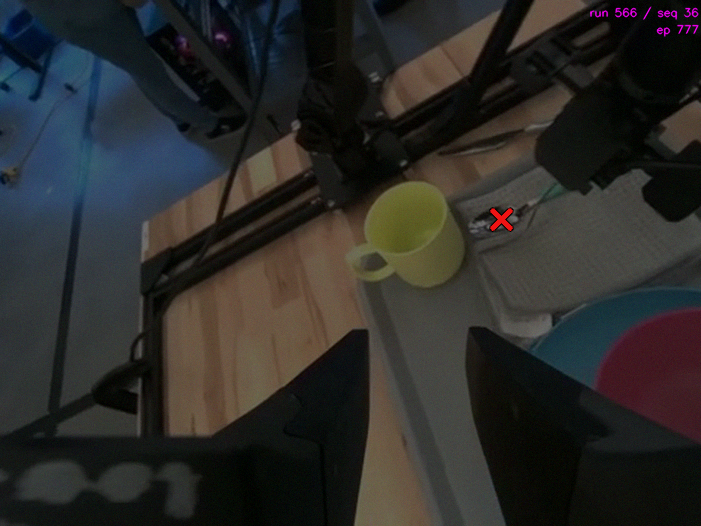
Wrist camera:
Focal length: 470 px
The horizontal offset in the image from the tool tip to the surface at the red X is 12 cm right.
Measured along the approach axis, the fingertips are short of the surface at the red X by 41 cm.
